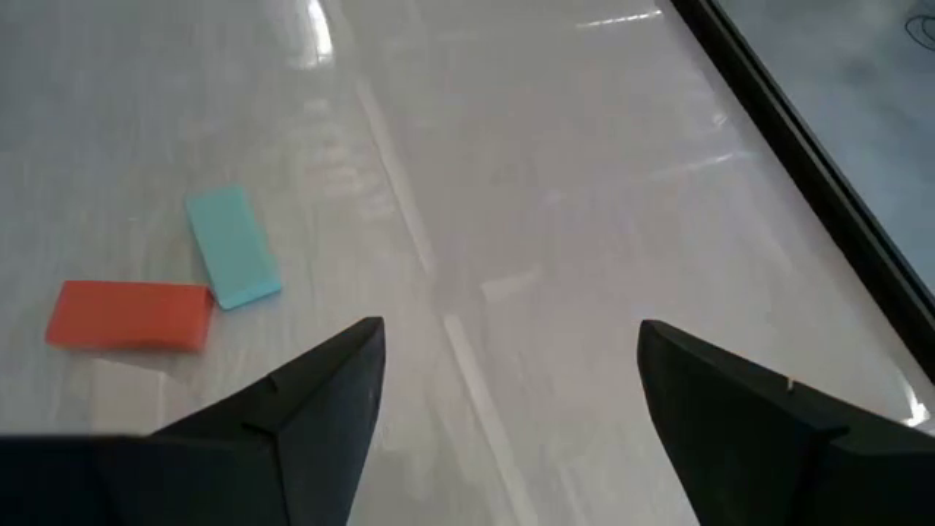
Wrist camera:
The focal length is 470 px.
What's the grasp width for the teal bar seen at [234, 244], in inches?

1.3 inches

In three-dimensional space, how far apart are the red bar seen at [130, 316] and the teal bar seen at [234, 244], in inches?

2.2 inches

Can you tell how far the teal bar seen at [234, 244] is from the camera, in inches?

9.4 inches

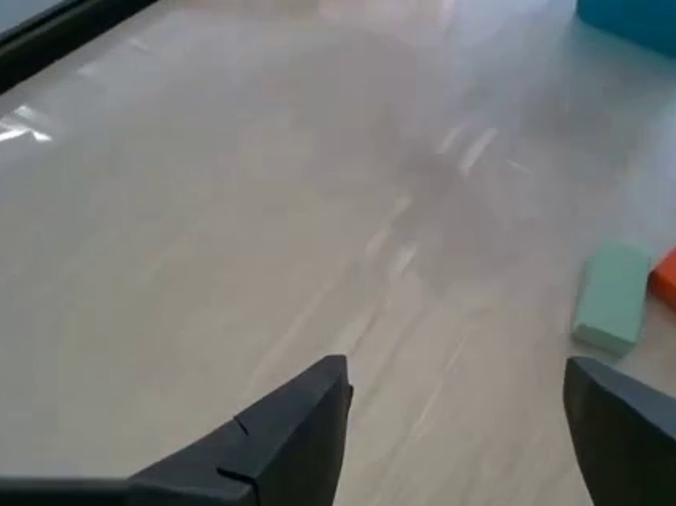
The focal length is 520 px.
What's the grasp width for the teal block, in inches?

1.3 inches

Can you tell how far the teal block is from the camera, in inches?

10.3 inches

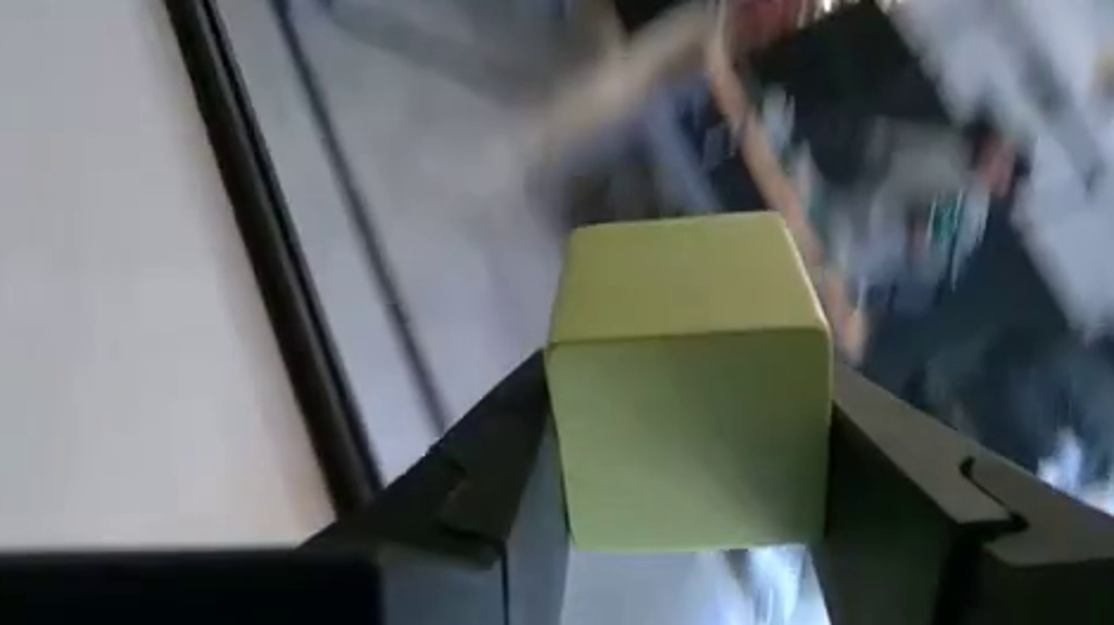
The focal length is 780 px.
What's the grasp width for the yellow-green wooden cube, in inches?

1.2 inches

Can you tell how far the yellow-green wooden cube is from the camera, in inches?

3.3 inches

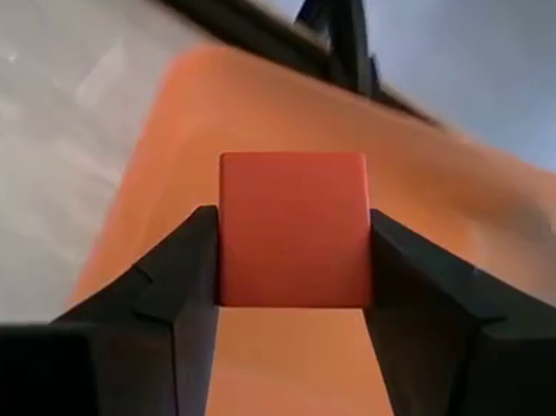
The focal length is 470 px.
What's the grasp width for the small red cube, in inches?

1.2 inches

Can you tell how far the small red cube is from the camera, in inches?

3.7 inches

